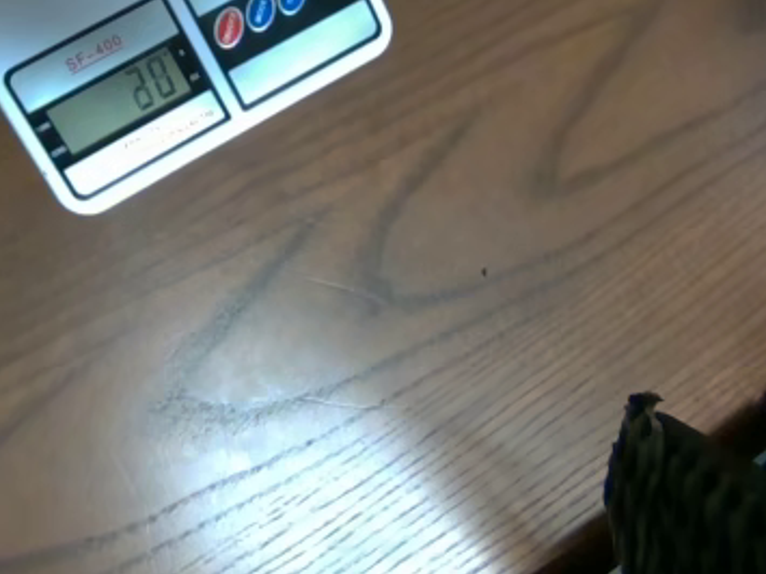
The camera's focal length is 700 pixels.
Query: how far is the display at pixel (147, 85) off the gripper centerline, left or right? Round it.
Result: left by 0.05 meters
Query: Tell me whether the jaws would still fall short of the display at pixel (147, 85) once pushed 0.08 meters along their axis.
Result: yes
